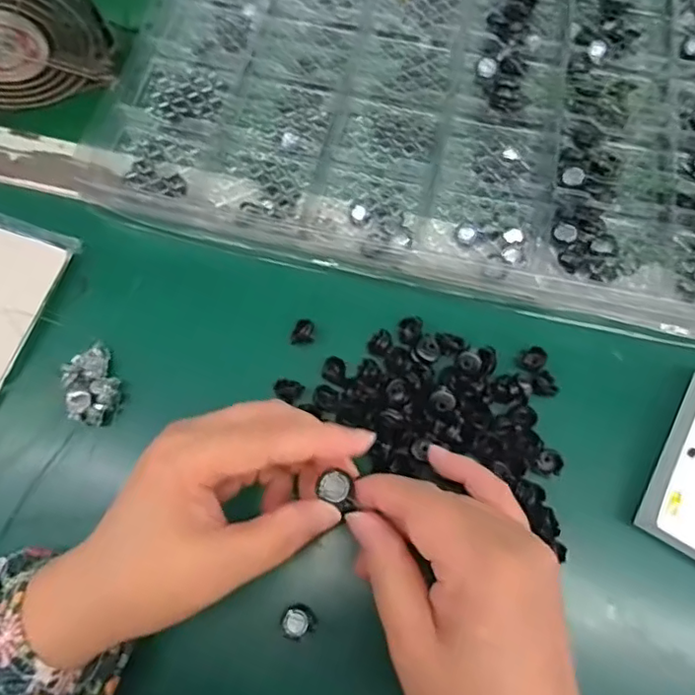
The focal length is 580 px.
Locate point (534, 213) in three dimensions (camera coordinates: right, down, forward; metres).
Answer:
(0.117, -0.085, 0.358)

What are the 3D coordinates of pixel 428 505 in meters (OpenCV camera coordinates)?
(0.031, 0.059, 0.228)

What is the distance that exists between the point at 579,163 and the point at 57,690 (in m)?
0.385

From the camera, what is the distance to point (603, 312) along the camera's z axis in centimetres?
34.7

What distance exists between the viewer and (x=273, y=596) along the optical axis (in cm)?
33.9

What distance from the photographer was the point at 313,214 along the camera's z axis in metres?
0.362

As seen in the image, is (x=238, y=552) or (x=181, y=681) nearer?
(x=238, y=552)

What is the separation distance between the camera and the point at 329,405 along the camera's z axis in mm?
335

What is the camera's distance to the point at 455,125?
0.378m

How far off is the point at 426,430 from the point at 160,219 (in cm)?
21.0

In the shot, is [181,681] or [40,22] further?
[40,22]

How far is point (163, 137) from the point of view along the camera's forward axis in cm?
37.5

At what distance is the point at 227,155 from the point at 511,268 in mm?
196

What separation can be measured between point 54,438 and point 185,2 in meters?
0.318

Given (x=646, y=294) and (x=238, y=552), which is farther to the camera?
(x=646, y=294)

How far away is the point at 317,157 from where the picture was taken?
1.217ft

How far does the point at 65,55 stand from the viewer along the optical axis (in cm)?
38.2

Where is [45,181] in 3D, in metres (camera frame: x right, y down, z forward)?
(-0.205, -0.114, 0.386)

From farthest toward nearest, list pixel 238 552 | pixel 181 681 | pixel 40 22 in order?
1. pixel 40 22
2. pixel 181 681
3. pixel 238 552

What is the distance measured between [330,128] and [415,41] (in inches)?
4.02

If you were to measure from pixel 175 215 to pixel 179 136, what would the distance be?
0.187 ft

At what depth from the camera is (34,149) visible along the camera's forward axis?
1.301ft

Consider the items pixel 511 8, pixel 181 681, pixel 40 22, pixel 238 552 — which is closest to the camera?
pixel 238 552
